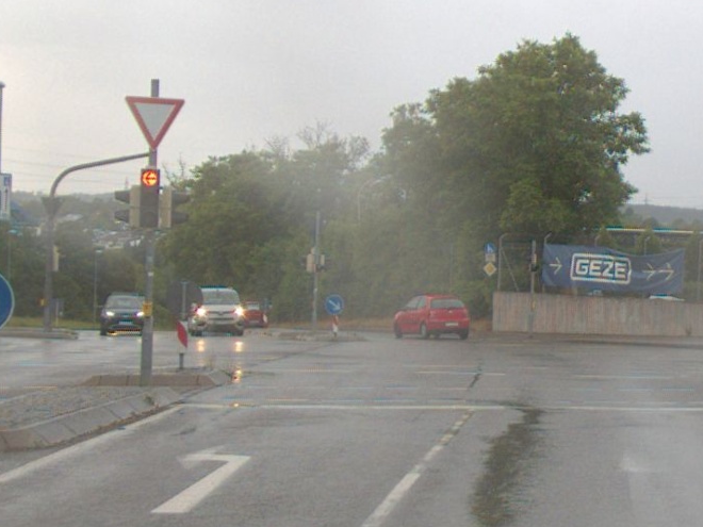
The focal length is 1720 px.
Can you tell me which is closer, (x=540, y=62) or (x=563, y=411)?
(x=563, y=411)

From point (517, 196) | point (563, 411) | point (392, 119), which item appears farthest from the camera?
point (392, 119)

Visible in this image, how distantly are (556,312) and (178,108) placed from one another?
130 ft

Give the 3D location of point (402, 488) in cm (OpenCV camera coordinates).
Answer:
(38, 161, 1302)

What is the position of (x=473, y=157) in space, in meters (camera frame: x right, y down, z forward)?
(5.42, -4.53, 76.95)

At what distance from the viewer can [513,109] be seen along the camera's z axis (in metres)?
67.4

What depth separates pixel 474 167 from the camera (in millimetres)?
71169

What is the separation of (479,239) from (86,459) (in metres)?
54.7

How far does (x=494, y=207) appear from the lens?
71.3m

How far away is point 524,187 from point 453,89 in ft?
44.6

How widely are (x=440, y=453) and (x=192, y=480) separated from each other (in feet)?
9.88

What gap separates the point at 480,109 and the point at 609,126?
17.7ft

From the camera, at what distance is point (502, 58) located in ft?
224

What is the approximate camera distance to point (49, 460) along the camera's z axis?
1635 cm

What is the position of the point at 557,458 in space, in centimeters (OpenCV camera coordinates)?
(183, 166, 1530)

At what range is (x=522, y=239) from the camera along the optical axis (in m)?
71.8

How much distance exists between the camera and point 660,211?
2192cm

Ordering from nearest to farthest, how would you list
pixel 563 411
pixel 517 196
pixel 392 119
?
1. pixel 563 411
2. pixel 517 196
3. pixel 392 119

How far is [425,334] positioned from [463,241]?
49.6 ft

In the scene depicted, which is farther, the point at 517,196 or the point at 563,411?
the point at 517,196

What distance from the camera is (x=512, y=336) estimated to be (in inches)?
2610

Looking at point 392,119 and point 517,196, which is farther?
point 392,119

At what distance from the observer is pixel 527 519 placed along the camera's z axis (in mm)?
10940
